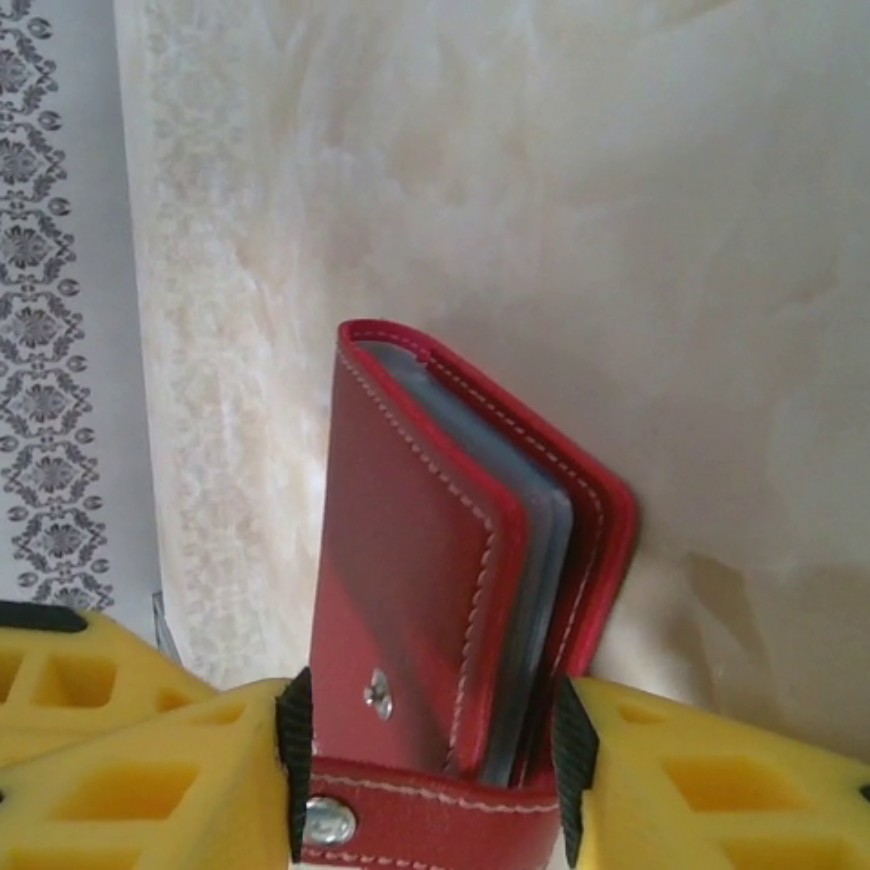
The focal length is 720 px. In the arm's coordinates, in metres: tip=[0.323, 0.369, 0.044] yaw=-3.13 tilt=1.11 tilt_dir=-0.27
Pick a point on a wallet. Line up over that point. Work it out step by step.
Wallet: pixel (410, 544)
Where the gripper would land: (486, 695)
Offset right in the picture ≈ -0.022 m
Offset up in the picture ≈ 0.015 m
Picture right, in the arm's axes = (cos(yaw), sin(yaw)) = (cos(-3.13), sin(-3.13)) = (-1.000, -0.012)
Picture up, in the arm's axes = (-sin(yaw), cos(yaw)) = (0.012, -1.000)
Move = offset right × picture right + offset up × picture up = -0.022 × (-1.000, -0.012) + 0.015 × (0.012, -1.000) = (0.022, -0.015) m
Target = tip + move = (0.323, 0.369) + (0.022, -0.015) = (0.345, 0.354) m
Length of the move = √(0.022² + (-0.015)²) = 0.027 m
Lined up before the move (within 0.02 m)? 0.027 ≥ 0.02, so no
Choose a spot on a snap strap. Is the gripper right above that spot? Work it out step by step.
Snap strap: pixel (330, 818)
Where the gripper would land: (486, 695)
Offset right in the picture ≈ -0.012 m
Offset up in the picture ≈ -0.022 m
Picture right, in the arm's axes = (cos(yaw), sin(yaw)) = (cos(-3.13), sin(-3.13)) = (-1.000, -0.012)
Picture up, in the arm's axes = (-sin(yaw), cos(yaw)) = (0.012, -1.000)
Move = offset right × picture right + offset up × picture up = -0.012 × (-1.000, -0.012) + (-0.022) × (0.012, -1.000) = (0.012, 0.022) m
Target = tip + move = (0.323, 0.369) + (0.012, 0.022) = (0.335, 0.391) m
Length of the move = √(0.012² + 0.022²) = 0.025 m
Lined up (within 0.02 m)? 0.025 ≥ 0.02, so no
